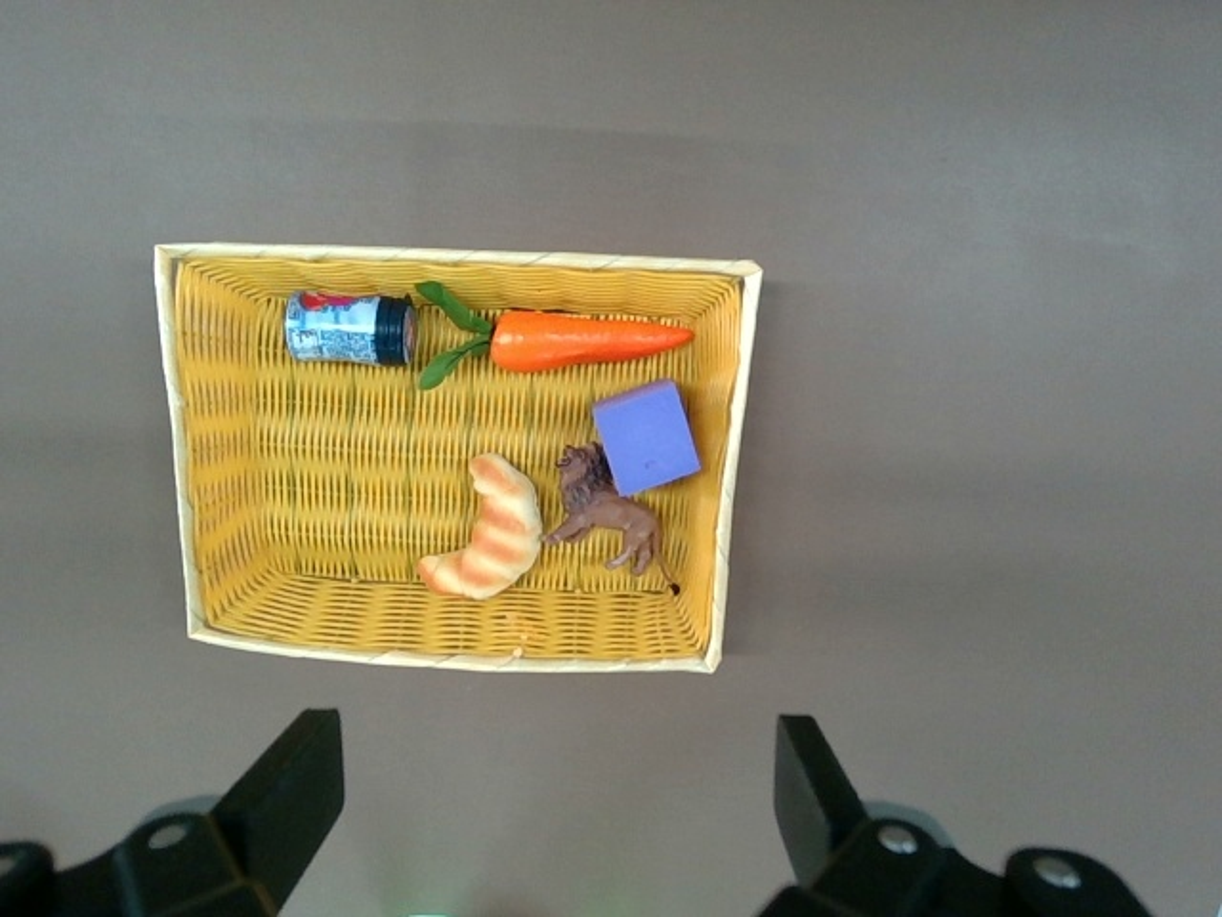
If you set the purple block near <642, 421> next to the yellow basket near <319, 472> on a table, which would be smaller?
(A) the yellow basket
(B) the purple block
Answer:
(B) the purple block
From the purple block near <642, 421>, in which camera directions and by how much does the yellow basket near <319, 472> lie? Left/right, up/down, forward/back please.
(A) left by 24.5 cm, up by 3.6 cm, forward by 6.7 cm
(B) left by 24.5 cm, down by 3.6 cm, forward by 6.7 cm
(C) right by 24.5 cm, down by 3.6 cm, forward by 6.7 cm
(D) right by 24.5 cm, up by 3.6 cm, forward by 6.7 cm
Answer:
(B) left by 24.5 cm, down by 3.6 cm, forward by 6.7 cm
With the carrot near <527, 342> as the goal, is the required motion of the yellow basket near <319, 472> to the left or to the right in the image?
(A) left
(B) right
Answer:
(B) right
